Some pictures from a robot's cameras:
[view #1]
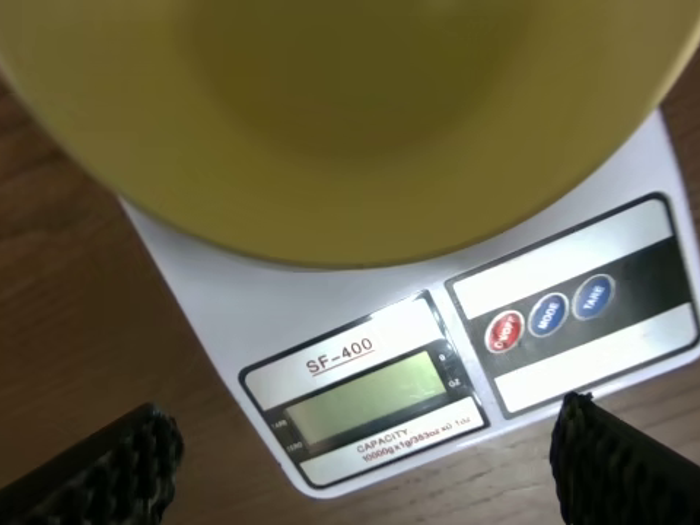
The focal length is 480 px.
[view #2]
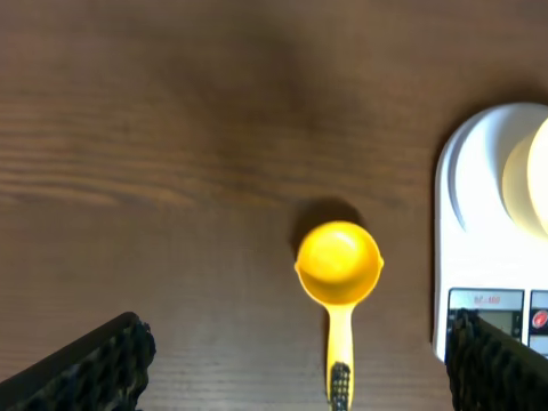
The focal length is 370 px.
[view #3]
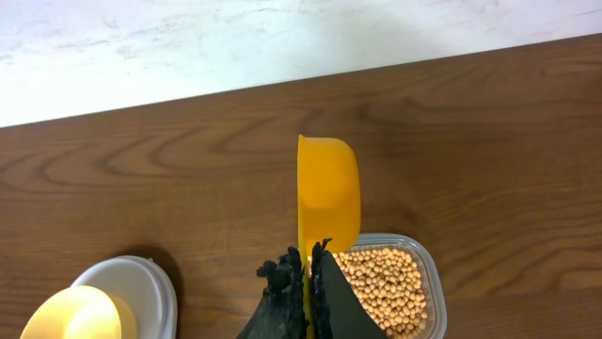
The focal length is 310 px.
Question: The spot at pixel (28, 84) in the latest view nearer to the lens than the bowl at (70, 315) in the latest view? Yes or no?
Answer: No

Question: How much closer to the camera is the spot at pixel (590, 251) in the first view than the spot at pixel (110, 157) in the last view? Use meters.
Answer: 0.358 m

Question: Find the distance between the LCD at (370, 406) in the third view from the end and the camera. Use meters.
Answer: 0.157 m

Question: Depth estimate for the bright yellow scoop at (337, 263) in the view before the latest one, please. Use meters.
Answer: 0.305 m

